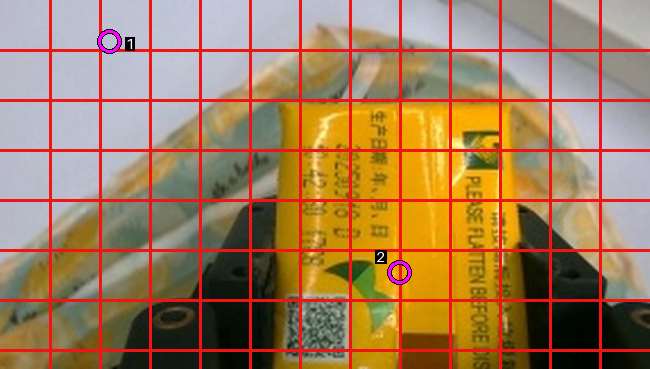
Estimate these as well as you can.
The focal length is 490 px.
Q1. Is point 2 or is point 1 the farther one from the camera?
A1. Comparing how far point 2 and point 1 are from the camera, the farther is point 1.

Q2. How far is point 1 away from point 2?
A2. The distance from point 1 to point 2 is 25.6 cm.

